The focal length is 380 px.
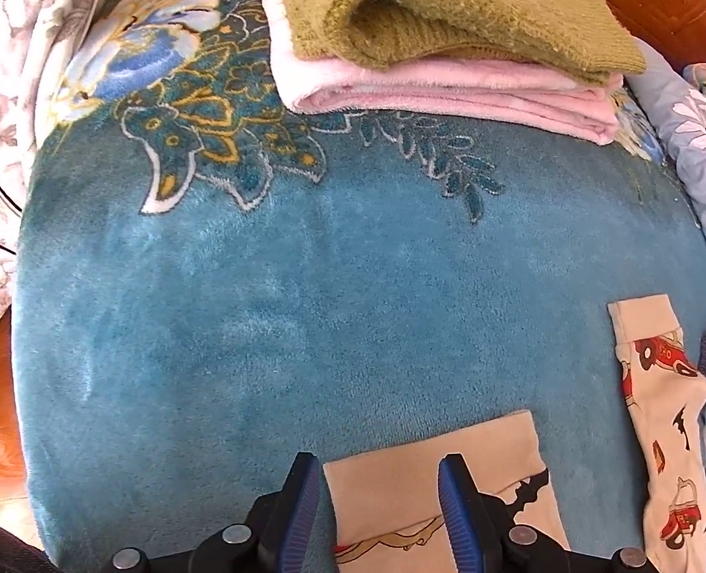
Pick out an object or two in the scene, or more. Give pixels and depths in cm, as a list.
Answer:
- folded pink towel [430, 90]: 21.5 cm
- blue floral blanket [306, 298]: 16.3 cm

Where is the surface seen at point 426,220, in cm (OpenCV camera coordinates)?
(3.8, -3.6, 19.7)

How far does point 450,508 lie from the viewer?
88 mm

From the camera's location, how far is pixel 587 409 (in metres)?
0.184

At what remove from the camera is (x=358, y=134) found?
21.1cm

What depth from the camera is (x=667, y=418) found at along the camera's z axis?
192mm

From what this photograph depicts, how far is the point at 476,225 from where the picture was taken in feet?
0.681

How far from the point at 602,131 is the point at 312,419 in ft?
1.216

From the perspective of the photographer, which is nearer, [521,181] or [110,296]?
[110,296]

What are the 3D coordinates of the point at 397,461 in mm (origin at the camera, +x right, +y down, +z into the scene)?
(18, 72, 144)

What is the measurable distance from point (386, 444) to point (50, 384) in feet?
0.504

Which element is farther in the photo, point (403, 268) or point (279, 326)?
point (403, 268)

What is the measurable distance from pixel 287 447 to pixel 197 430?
0.121ft

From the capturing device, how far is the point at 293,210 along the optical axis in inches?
7.03

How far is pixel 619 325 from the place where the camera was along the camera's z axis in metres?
0.210

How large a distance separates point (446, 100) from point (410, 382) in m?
0.190

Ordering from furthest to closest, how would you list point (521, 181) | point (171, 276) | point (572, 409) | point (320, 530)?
point (521, 181), point (572, 409), point (171, 276), point (320, 530)

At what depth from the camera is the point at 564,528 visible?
0.497ft
